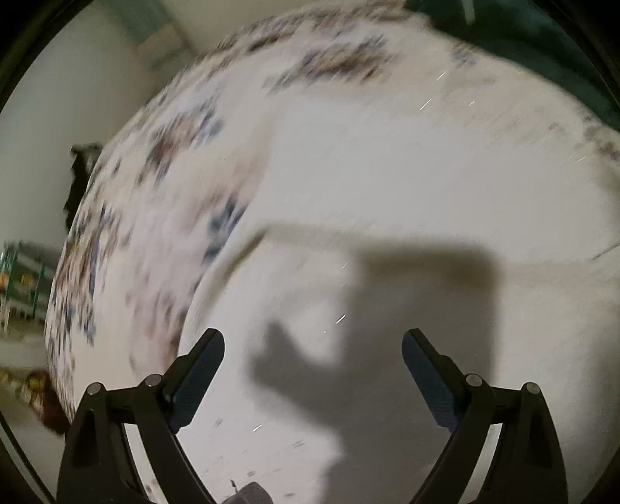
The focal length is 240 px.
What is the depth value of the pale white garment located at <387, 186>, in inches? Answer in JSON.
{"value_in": 8.3}
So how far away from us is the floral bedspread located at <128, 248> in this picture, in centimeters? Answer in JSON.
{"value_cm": 28.8}
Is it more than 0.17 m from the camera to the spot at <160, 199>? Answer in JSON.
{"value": true}
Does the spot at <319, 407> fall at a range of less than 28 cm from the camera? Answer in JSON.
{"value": true}
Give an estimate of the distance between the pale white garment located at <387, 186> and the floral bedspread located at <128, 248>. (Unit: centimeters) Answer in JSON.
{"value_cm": 36.7}
